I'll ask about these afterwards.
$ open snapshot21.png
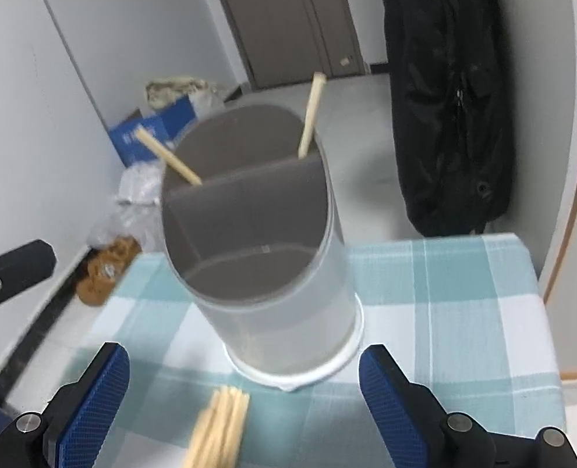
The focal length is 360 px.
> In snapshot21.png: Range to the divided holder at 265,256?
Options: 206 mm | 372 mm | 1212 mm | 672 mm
206 mm
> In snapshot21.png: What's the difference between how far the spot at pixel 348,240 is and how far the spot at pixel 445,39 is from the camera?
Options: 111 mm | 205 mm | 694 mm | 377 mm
694 mm
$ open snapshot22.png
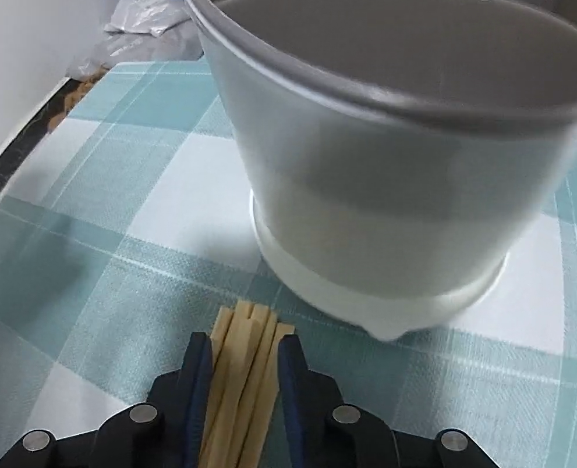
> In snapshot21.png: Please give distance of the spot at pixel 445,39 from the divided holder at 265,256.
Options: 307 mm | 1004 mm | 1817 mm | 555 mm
307 mm
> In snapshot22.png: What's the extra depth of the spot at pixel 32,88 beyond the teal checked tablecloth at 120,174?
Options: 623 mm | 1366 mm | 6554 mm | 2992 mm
623 mm
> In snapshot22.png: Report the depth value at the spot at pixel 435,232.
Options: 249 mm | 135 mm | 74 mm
74 mm
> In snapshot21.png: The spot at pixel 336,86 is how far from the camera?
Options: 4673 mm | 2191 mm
2191 mm
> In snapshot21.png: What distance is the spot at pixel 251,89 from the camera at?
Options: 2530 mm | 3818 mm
2530 mm
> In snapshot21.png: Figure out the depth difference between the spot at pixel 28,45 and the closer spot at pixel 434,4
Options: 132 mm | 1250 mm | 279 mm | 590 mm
590 mm
